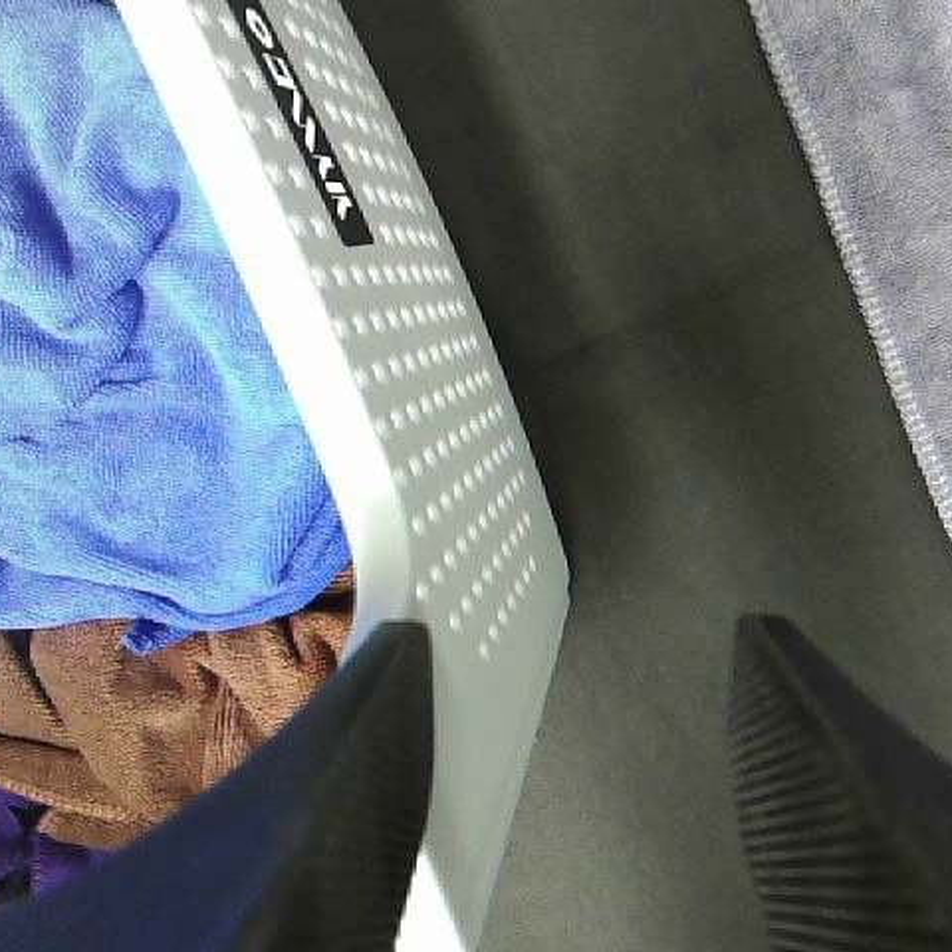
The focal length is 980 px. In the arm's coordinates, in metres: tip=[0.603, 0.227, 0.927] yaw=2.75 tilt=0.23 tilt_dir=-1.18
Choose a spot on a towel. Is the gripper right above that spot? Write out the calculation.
Towel: at (110, 734)
Going straight down, the gripper lands at: (664, 413)
Error right in the image ≈ -0.145 m
Error up in the image ≈ -0.084 m
Image right, in the arm's axes = (cos(yaw), sin(yaw)) = (cos(2.75), sin(2.75)) = (-0.924, 0.382)
Image up, in the arm's axes = (-sin(yaw), cos(yaw)) = (-0.382, -0.924)
Move = error right * image right + error up * image up = -0.145 * (-0.924, 0.382) + (-0.084) * (-0.382, -0.924) = (0.166, 0.022) m
Goal = tip + move = (0.603, 0.227) + (0.166, 0.022) = (0.769, 0.249) m
Distance to move = sqrt(0.166^2 + 0.022^2) = 0.167 m
Lined up (within 0.02 m)? 0.167 >= 0.02, so no
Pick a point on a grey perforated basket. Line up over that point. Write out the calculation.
Grey perforated basket: at (276, 108)
Going straight down, the gripper lands at: (664, 413)
Error right in the image ≈ -0.068 m
Error up in the image ≈ 0.076 m
Image right, in the arm's axes = (cos(yaw), sin(yaw)) = (cos(2.75), sin(2.75)) = (-0.924, 0.382)
Image up, in the arm's axes = (-sin(yaw), cos(yaw)) = (-0.382, -0.924)
Move = error right * image right + error up * image up = -0.068 * (-0.924, 0.382) + 0.076 * (-0.382, -0.924) = (0.034, -0.096) m
Goal = tip + move = (0.603, 0.227) + (0.034, -0.096) = (0.637, 0.131) m
Distance to move = sqrt(0.034^2 + (-0.096)^2) = 0.102 m
Lined up before the move (within 0.02 m)? 0.102 >= 0.02, so no
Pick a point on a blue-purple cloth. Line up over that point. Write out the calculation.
Blue-purple cloth: at (12, 861)
Going straight down, the gripper lands at: (664, 413)
Error right in the image ≈ -0.202 m
Error up in the image ≈ -0.150 m
Image right, in the arm's axes = (cos(yaw), sin(yaw)) = (cos(2.75), sin(2.75)) = (-0.924, 0.382)
Image up, in the arm's axes = (-sin(yaw), cos(yaw)) = (-0.382, -0.924)
Move = error right * image right + error up * image up = -0.202 * (-0.924, 0.382) + (-0.150) * (-0.382, -0.924) = (0.244, 0.061) m
Goal = tip + move = (0.603, 0.227) + (0.244, 0.061) = (0.847, 0.288) m
Distance to move = sqrt(0.244^2 + 0.061^2) = 0.252 m
Lined up before the move (within 0.02 m)? 0.252 >= 0.02, so no
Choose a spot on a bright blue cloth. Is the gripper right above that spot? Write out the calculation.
Bright blue cloth: at (135, 476)
Going straight down, the gripper lands at: (664, 413)
Error right in the image ≈ -0.141 m
Error up in the image ≈ -0.014 m
Image right, in the arm's axes = (cos(yaw), sin(yaw)) = (cos(2.75), sin(2.75)) = (-0.924, 0.382)
Image up, in the arm's axes = (-sin(yaw), cos(yaw)) = (-0.382, -0.924)
Move = error right * image right + error up * image up = -0.141 * (-0.924, 0.382) + (-0.014) * (-0.382, -0.924) = (0.136, -0.041) m
Goal = tip + move = (0.603, 0.227) + (0.136, -0.041) = (0.739, 0.186) m
Distance to move = sqrt(0.136^2 + (-0.041)^2) = 0.142 m
Lined up (within 0.02 m)? 0.142 >= 0.02, so no
